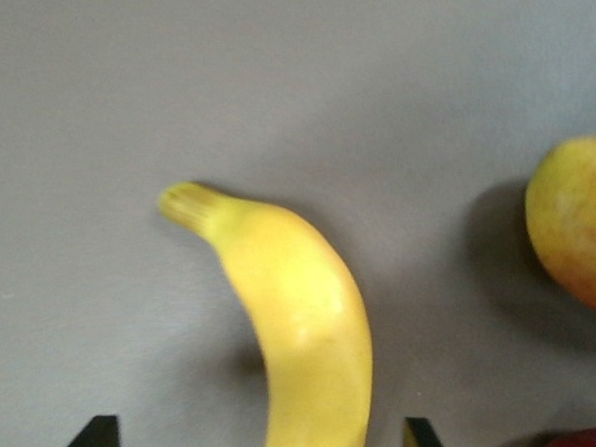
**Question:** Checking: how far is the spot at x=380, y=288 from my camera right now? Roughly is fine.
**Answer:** approx. 19 cm

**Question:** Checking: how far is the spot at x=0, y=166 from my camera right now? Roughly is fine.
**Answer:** approx. 21 cm

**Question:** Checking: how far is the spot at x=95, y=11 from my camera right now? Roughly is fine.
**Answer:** approx. 21 cm

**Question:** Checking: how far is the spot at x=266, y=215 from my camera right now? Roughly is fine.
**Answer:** approx. 17 cm

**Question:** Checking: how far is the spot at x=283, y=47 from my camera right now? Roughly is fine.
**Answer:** approx. 20 cm

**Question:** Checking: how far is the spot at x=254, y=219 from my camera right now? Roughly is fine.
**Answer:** approx. 17 cm

